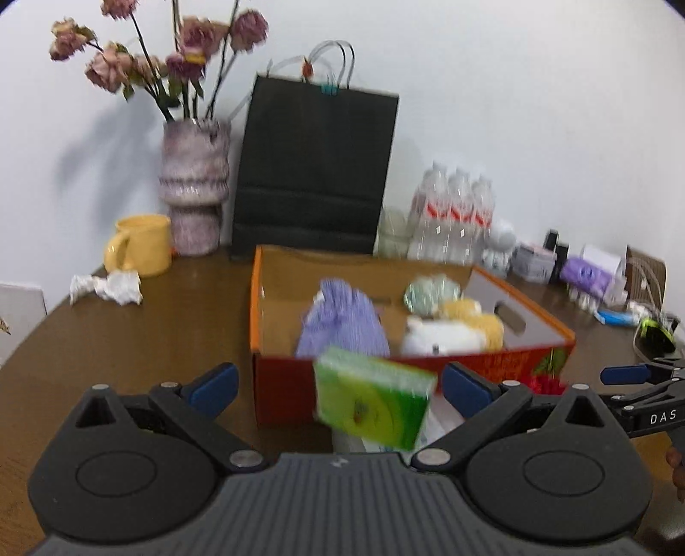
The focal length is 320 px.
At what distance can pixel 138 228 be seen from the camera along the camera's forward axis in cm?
39.5

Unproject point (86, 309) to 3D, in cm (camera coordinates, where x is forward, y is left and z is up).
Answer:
(31.1, 32.2, -2.8)

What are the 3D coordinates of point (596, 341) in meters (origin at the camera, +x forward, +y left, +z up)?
(0.446, -0.474, -0.102)

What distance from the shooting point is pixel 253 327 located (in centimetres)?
21.9

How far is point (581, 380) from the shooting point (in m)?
0.326

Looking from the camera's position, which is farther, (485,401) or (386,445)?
(386,445)

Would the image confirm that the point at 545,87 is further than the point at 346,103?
Yes

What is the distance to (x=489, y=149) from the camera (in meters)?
0.653

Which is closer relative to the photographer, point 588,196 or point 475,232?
point 475,232

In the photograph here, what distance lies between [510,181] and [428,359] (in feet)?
2.223

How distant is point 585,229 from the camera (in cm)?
80.3

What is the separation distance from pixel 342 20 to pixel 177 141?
41.1 cm

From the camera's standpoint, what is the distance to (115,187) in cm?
53.7

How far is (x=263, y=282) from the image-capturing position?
0.409 m

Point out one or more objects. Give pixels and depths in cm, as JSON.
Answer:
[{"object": "open red-and-orange cardboard box", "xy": [492, 362], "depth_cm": 24.3}, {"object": "purple cloth", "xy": [342, 320], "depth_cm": 31.3}, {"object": "white-and-yellow plush toy", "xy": [449, 333], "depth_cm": 30.6}, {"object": "black paper bag", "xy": [313, 171], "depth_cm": 51.1}, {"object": "green packet", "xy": [373, 398], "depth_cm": 15.9}, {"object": "yellow mug", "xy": [141, 251], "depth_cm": 40.5}]

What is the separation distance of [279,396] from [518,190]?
0.780 metres

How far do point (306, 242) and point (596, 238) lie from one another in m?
0.981

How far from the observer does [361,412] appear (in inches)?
6.45
